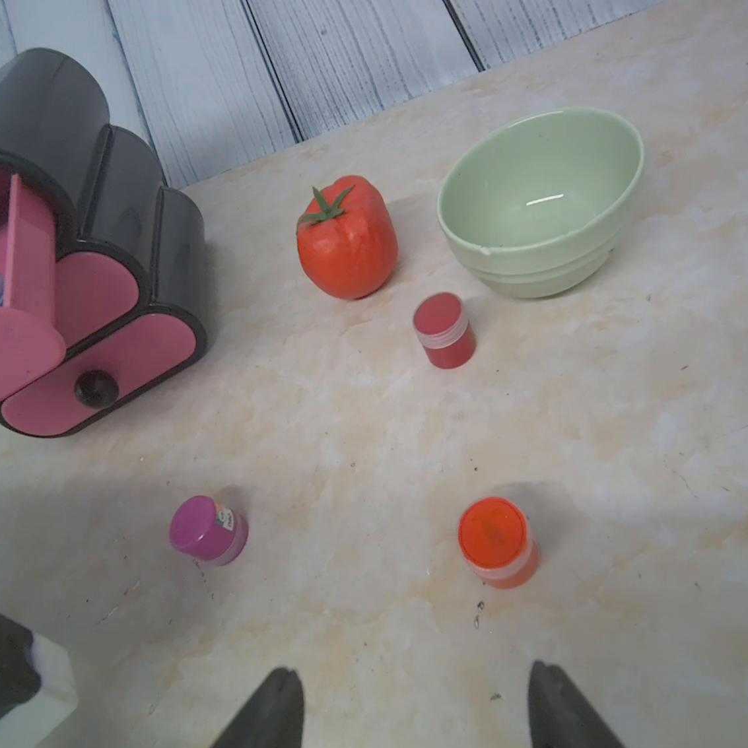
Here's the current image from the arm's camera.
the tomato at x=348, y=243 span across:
6.7 cm
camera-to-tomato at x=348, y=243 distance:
29.9 cm
